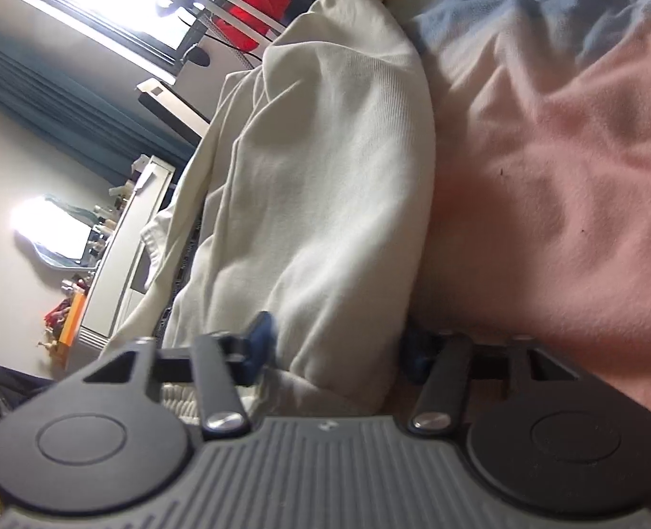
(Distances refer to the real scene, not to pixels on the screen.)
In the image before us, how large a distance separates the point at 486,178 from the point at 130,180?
6.657 ft

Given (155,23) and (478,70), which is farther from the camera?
(155,23)

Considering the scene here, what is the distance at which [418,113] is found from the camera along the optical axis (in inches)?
5.91

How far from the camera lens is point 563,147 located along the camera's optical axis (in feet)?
0.403

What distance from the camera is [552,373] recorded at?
0.238 ft

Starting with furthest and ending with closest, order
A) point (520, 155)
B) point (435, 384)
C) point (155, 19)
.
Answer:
point (155, 19) > point (520, 155) > point (435, 384)

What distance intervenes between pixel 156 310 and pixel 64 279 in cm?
153.4

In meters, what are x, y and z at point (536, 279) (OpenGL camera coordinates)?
(0.080, -0.007, -0.118)

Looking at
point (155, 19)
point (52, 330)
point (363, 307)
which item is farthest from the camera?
point (155, 19)

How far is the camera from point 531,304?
0.116 metres

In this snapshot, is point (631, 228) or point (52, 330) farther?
point (52, 330)

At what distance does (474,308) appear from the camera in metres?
0.134

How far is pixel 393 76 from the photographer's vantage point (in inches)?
6.55

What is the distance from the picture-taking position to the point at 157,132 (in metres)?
1.762

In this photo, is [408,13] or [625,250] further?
[408,13]

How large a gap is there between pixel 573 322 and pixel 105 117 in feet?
7.116

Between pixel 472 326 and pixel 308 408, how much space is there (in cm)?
7.1

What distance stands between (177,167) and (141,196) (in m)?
0.390

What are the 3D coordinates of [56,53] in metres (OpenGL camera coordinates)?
(-1.546, 1.151, -1.304)

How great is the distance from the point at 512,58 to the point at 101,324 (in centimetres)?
143.1

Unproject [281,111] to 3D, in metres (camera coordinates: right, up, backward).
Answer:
(-0.032, 0.109, -0.236)

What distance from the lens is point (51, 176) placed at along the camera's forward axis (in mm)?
1606

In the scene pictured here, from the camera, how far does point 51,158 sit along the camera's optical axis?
1.639m
